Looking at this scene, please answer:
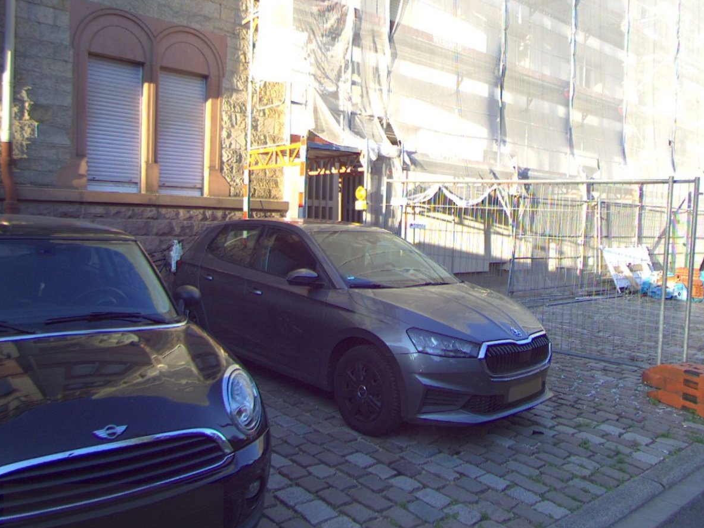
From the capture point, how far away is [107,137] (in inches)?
325

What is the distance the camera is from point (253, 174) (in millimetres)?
9643

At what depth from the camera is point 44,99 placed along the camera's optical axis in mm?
7536

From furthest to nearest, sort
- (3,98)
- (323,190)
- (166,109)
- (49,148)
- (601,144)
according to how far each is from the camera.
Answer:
(601,144)
(323,190)
(166,109)
(49,148)
(3,98)

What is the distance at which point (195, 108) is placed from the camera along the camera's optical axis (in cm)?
909

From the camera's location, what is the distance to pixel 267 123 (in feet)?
31.9

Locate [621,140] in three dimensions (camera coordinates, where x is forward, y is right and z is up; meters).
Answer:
(14.21, 6.52, 2.87)

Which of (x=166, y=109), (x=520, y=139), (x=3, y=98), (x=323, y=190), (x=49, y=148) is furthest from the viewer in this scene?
(x=520, y=139)

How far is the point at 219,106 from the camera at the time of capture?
30.0 ft

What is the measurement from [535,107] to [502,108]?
3.63 m

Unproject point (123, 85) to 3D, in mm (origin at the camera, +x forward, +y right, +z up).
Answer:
(8374, -3278, 2464)

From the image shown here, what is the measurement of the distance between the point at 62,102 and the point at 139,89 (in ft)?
3.82

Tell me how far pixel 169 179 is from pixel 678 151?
14.3 m

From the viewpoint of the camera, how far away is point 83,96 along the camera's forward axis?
7.89 meters

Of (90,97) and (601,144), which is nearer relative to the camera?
(90,97)

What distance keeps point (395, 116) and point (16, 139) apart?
6.56m

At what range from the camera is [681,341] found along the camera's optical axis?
7.99 metres

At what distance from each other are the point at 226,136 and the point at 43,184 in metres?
2.75

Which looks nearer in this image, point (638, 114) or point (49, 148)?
point (49, 148)

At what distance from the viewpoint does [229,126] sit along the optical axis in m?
9.26

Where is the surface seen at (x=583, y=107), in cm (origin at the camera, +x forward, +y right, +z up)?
(1582, 624, 406)

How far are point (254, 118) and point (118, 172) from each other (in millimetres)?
2318

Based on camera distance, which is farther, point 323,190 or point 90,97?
point 323,190
